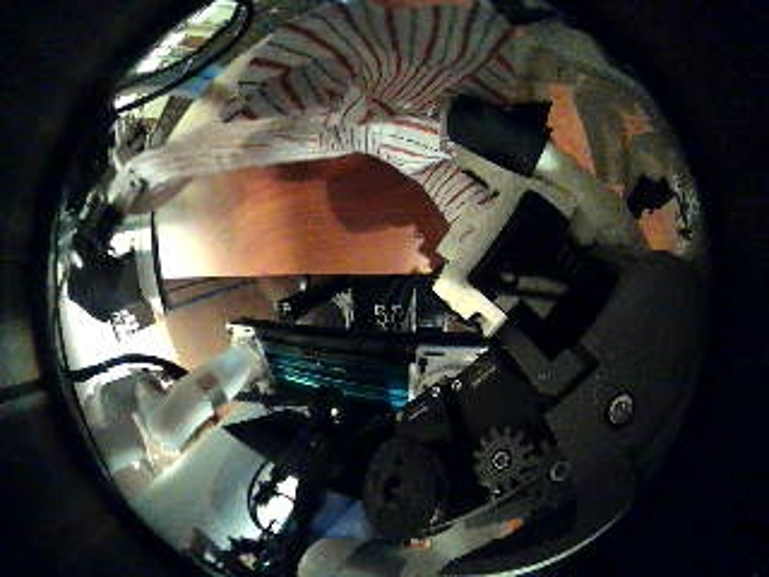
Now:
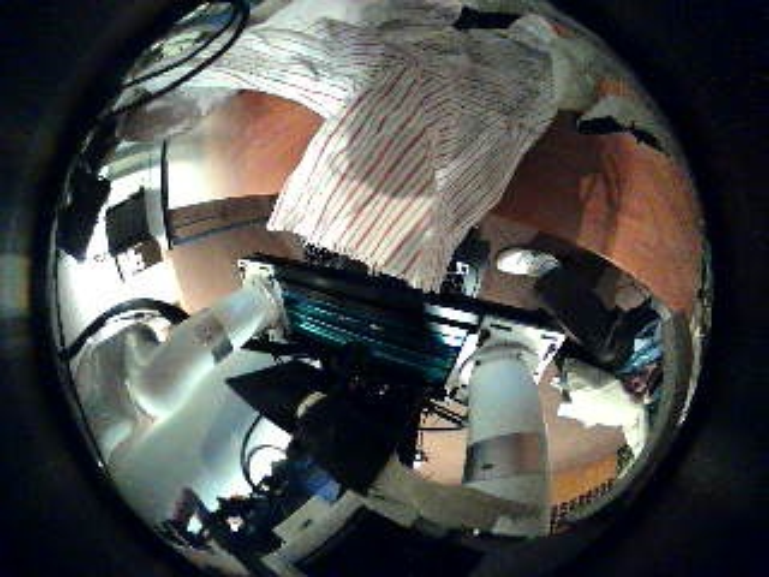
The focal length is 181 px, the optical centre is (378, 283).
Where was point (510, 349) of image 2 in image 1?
[449, 371]
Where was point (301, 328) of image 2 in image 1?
[282, 378]
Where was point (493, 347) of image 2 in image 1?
[433, 371]
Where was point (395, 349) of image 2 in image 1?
[358, 386]
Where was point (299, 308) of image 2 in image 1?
[279, 362]
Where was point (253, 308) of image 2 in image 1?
[241, 364]
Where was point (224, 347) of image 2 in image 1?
[219, 396]
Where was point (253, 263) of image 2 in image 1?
[238, 326]
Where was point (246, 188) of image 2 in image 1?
[226, 271]
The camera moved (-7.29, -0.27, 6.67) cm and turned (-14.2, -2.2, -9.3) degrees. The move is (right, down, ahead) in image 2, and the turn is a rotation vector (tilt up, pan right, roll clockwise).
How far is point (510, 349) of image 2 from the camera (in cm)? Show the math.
Same point in image 1: (449, 371)
Lens distortion: too large to triangulate
Depth: about 18.9 cm
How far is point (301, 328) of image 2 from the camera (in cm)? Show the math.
Same point in image 1: (282, 378)
Lens distortion: too large to triangulate
Depth: about 34.9 cm
